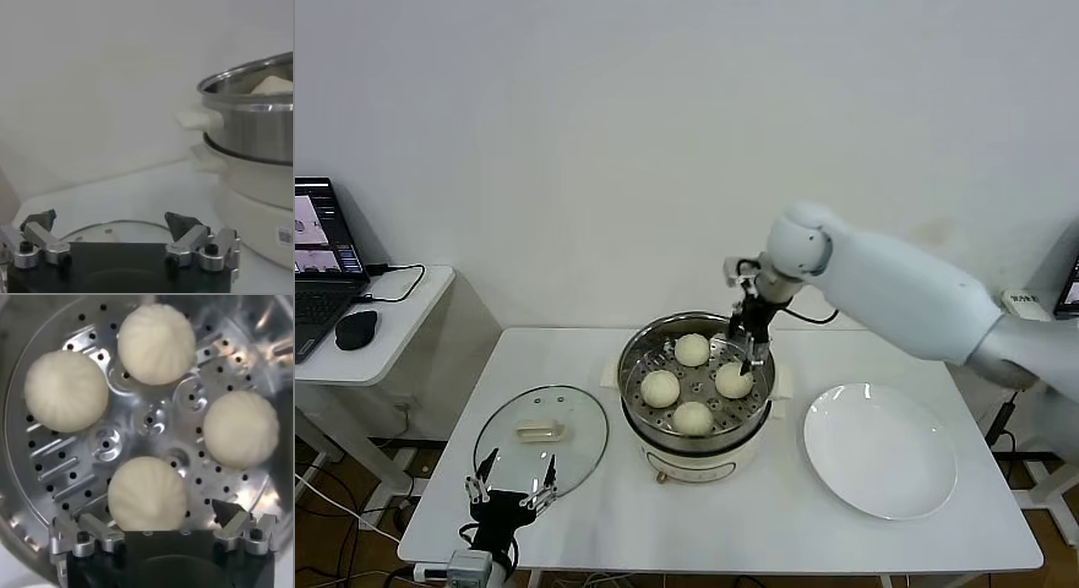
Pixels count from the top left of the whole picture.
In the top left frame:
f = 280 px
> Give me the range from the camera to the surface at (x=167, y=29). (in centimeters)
It's roughly 61.4 cm from the lens.
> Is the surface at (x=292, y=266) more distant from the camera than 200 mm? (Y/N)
Y
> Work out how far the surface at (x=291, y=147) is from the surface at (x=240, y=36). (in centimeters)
Just about 41.4 cm.
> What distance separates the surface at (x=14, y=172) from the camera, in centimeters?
Maybe 67.4 cm.
